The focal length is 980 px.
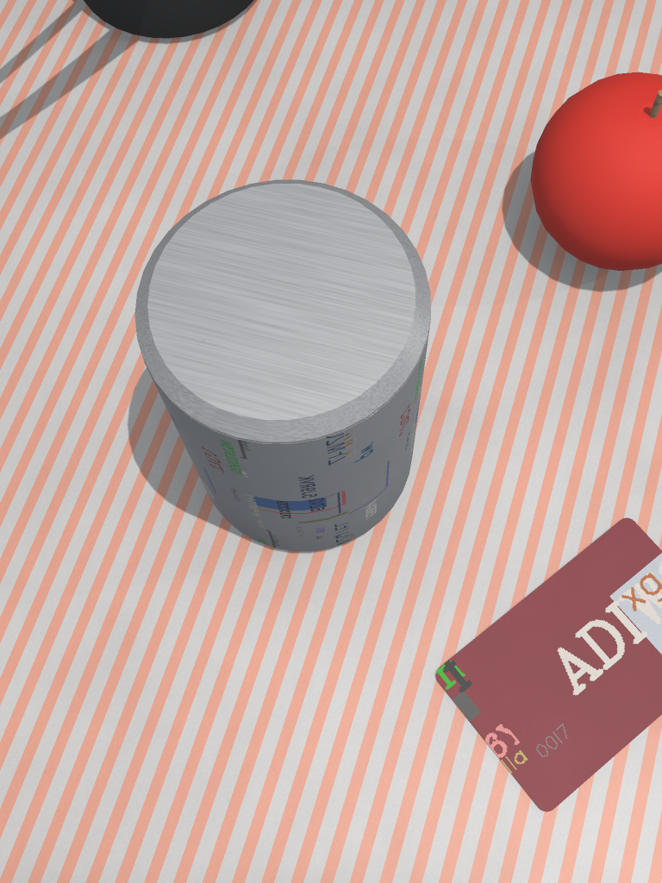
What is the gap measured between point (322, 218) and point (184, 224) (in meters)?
0.035

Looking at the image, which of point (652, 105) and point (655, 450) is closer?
point (652, 105)

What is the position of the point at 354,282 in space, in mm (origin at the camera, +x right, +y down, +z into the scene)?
(6, -39, 242)

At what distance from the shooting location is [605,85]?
12.85 inches

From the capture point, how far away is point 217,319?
23.9 centimetres

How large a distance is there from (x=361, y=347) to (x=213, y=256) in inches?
1.77

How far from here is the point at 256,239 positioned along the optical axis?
24.7 centimetres

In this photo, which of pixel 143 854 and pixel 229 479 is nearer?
pixel 229 479

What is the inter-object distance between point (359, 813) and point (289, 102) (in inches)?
10.67

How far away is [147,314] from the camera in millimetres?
240

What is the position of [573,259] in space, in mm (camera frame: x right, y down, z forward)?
(91, -68, 368)

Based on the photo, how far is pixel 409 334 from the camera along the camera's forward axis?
0.236 meters

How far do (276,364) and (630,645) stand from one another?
16.0cm

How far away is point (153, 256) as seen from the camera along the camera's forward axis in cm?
25.0

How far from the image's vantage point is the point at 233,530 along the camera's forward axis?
1.096 feet

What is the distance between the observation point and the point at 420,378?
0.256 meters

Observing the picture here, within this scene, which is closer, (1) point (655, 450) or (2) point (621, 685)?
(2) point (621, 685)
